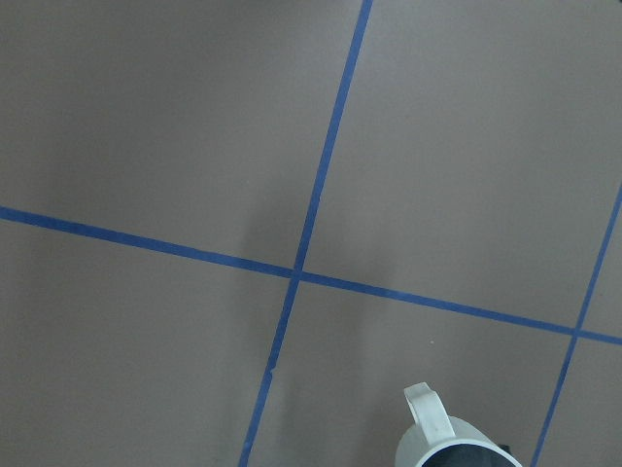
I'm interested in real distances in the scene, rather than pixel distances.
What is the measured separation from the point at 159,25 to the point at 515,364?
511 mm

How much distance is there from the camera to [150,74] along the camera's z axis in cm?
35.4

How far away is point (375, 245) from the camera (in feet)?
1.460

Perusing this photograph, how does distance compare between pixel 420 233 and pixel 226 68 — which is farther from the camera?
pixel 420 233

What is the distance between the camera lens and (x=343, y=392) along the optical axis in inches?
18.41

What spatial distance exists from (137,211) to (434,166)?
28.0cm

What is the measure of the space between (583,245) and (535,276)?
0.074 meters

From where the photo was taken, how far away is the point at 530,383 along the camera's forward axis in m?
0.546

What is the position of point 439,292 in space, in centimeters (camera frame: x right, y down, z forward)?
(13.7, 6.0, 48.0)

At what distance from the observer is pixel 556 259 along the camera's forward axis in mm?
520

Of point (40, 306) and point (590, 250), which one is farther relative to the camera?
point (590, 250)

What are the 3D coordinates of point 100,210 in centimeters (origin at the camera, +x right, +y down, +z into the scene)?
(-16.9, -2.0, 36.3)

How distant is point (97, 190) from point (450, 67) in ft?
1.101

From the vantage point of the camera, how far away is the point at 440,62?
0.427 m

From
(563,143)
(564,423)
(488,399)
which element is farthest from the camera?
(564,423)

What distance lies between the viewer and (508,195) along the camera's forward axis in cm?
48.1

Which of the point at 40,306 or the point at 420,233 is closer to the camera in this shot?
the point at 40,306

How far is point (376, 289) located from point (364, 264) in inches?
1.18

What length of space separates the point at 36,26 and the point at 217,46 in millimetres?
129

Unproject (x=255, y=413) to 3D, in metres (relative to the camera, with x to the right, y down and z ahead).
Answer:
(-0.055, 0.173, 0.441)

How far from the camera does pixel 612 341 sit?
57.4 cm

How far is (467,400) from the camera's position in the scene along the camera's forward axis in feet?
1.709

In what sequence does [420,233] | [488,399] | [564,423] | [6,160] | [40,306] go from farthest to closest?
[564,423]
[488,399]
[420,233]
[40,306]
[6,160]
